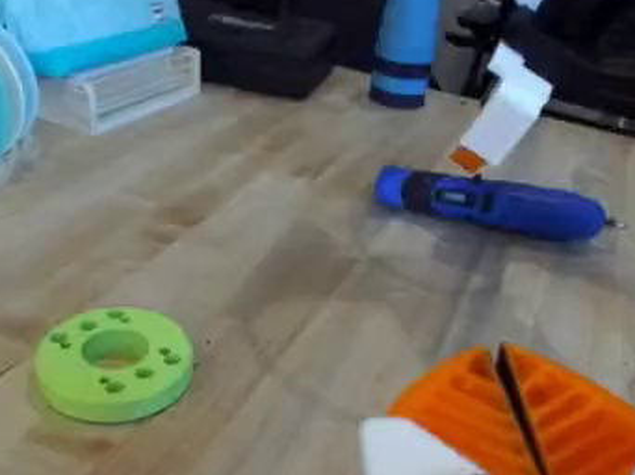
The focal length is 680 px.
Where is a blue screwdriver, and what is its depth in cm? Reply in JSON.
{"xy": [554, 216], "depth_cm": 59.9}
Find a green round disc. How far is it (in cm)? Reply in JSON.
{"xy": [112, 360], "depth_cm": 41.0}
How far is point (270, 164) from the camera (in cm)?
68.0
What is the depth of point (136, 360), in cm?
41.2
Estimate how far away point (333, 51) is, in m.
0.932
